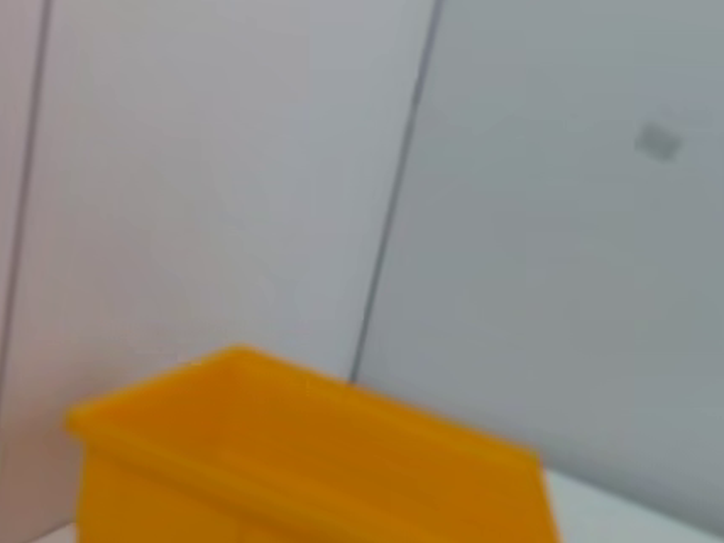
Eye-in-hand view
Give me the depth of the point at (667, 508).
A) 72.4 centimeters B) 116.5 centimeters
A) 72.4 centimeters

Depth to the point at (87, 296), please.
A) 27.6 centimeters B) 51.9 centimeters
B) 51.9 centimeters

From where this photo was taken, how far away is the point at (619, 467)?
A) 140.0 centimeters B) 78.0 centimeters
B) 78.0 centimeters

What depth does the camera see the point at (264, 197) at?
A) 37.5 centimeters B) 62.5 centimeters
B) 62.5 centimeters

How far into the scene is the point at (435, 455), counting from the camera?
A) 187.4 centimeters B) 53.1 centimeters C) 80.9 centimeters D) 123.1 centimeters
B) 53.1 centimeters

What's the distance from my viewpoint to the point at (266, 71)?
A) 325.7 centimeters B) 58.3 centimeters C) 183.6 centimeters D) 103.5 centimeters
B) 58.3 centimeters

What is the distance between the camera and the point at (494, 207)?
A) 81.7 centimeters B) 17.4 centimeters C) 37.7 centimeters D) 8.0 centimeters
A) 81.7 centimeters

